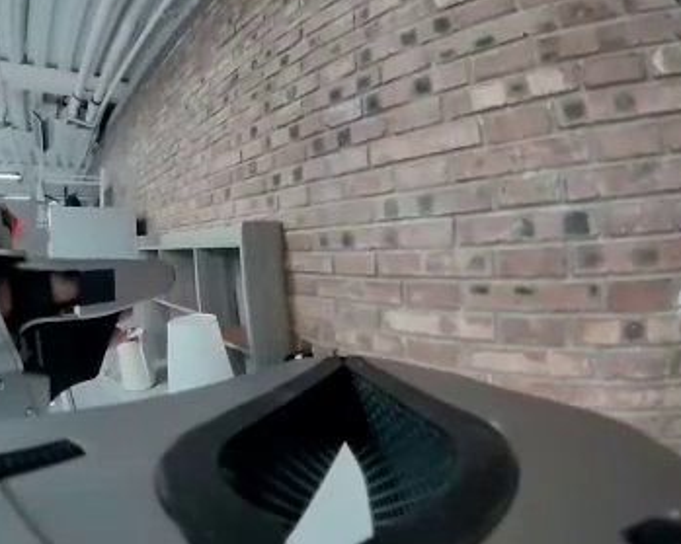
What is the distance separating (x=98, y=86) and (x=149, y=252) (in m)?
1.656

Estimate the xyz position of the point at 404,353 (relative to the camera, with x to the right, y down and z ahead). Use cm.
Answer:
(13.3, 17.3, 61.5)

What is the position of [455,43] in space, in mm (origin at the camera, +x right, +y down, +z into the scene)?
(221, -421, 430)

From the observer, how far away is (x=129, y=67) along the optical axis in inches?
62.05

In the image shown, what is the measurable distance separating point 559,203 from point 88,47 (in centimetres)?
236.8

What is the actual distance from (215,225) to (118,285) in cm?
96.5

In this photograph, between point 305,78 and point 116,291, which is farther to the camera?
point 305,78

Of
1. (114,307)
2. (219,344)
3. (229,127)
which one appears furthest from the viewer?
(229,127)

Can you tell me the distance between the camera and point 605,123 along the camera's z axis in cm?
32.0

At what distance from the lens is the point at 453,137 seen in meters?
0.477

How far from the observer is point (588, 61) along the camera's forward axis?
306 millimetres

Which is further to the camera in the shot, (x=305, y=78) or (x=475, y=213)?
(x=305, y=78)

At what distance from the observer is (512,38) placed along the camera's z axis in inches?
14.47

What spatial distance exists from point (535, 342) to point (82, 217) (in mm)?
1925

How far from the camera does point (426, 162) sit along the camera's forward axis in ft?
1.702

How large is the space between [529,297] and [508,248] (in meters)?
0.089

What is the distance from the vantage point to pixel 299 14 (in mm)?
649

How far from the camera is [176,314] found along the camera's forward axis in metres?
1.250

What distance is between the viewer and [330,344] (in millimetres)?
743

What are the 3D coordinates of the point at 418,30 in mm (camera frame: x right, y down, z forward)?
(162, -486, 465)

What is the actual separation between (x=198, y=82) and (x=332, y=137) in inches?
34.96

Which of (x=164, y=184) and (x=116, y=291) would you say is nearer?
(x=116, y=291)

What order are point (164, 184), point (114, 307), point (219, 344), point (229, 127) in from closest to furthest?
point (114, 307) → point (219, 344) → point (229, 127) → point (164, 184)
